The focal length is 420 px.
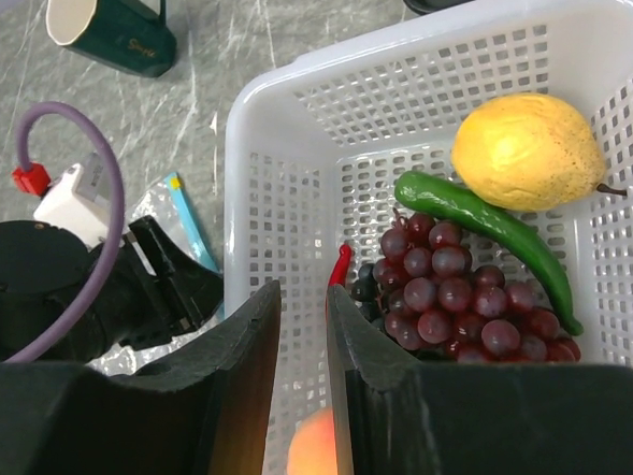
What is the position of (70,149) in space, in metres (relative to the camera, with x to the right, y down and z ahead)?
(-0.347, -0.123, 0.591)

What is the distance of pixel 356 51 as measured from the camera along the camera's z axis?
0.264 m

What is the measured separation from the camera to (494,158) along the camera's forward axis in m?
0.248

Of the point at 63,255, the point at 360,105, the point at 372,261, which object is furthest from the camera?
the point at 372,261

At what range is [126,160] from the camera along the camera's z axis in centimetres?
53.1

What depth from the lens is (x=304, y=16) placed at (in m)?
0.417

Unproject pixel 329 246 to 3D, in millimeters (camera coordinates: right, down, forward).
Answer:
(11, 8, 368)

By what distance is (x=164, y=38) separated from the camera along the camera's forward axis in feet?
1.563

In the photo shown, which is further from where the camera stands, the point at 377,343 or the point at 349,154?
the point at 349,154

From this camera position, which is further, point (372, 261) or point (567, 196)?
point (372, 261)

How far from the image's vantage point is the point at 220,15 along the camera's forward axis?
471 mm

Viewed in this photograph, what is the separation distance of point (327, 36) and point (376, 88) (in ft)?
0.484

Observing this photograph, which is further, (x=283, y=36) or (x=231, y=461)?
(x=283, y=36)

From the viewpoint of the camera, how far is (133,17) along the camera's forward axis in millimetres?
432

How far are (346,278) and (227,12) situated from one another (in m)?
0.328

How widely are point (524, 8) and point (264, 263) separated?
22.5 centimetres

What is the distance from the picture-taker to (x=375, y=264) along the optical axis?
12.44 inches

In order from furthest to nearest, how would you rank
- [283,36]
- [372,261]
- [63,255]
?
[283,36], [372,261], [63,255]

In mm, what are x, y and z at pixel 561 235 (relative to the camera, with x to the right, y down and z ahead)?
(168, -1, 287)

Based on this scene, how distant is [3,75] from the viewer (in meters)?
0.698

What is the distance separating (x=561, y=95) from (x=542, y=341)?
0.505 ft

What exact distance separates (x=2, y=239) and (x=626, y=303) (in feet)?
1.095

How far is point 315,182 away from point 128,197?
28.3 centimetres
